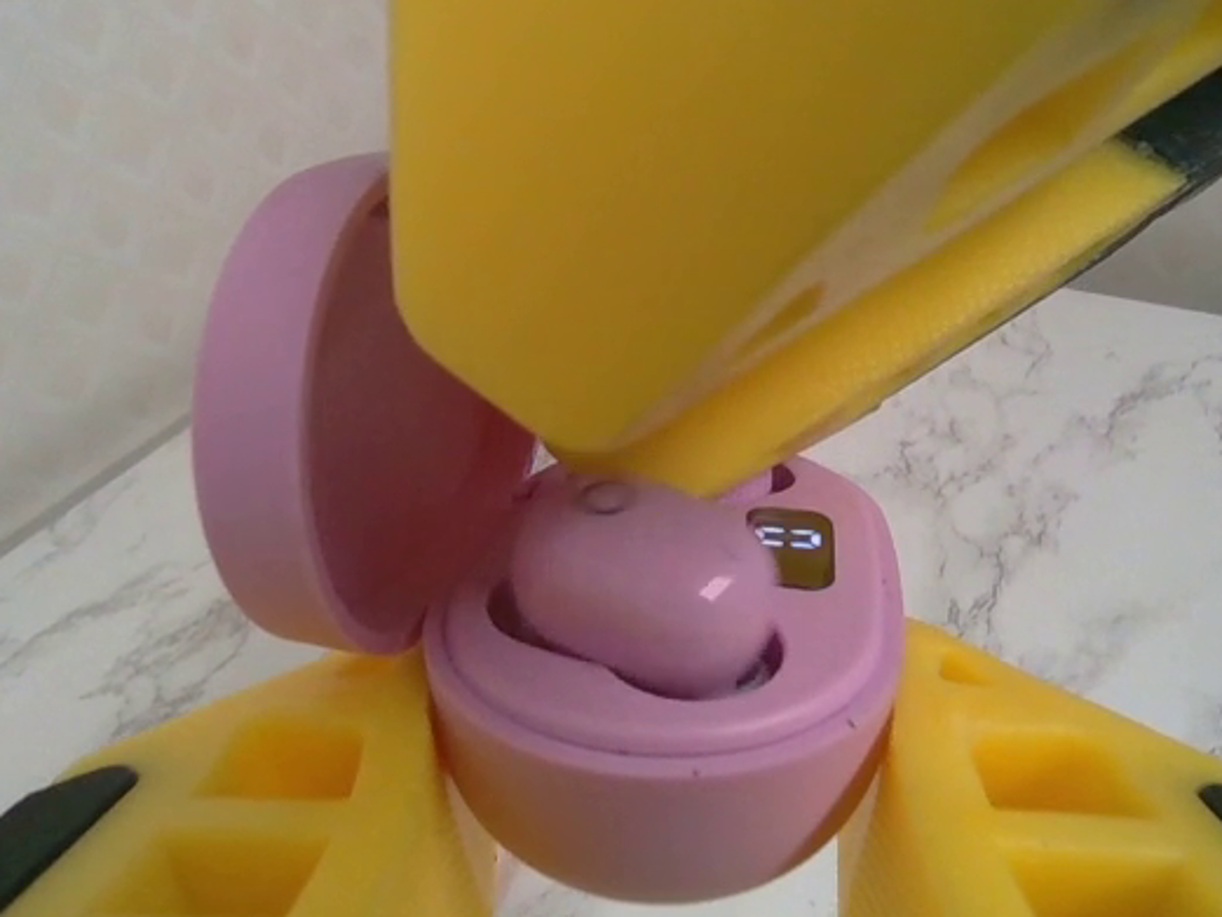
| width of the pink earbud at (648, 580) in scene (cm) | 1.4 |
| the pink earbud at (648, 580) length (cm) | 2.0 |
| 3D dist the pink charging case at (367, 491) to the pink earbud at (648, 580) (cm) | 2.9 |
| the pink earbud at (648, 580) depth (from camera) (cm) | 6.5 |
